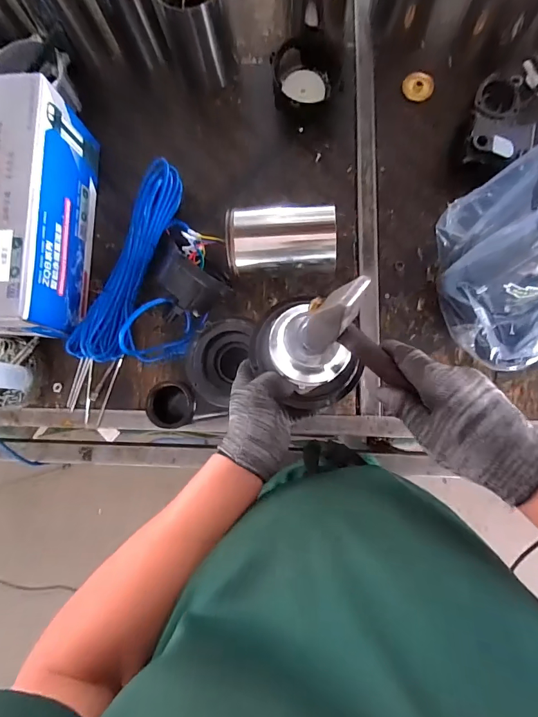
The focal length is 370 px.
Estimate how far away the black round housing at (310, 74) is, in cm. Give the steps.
Opposite edges: (301, 35), (301, 124)
True size ≈ 17.2 cm
Size in pixels = 124 − 35 = 89 px
Depth = focal length × true size / size in pixels = 370 × 17.2 / 89 = 71.5 cm
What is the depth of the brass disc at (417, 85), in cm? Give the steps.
Opposite edges: (400, 87), (434, 87)
True size ≈ 6.5 cm
Size in pixels = 434 − 400 = 34 px
Depth = focal length × true size / size in pixels = 370 × 6.5 / 34 = 70.7 cm
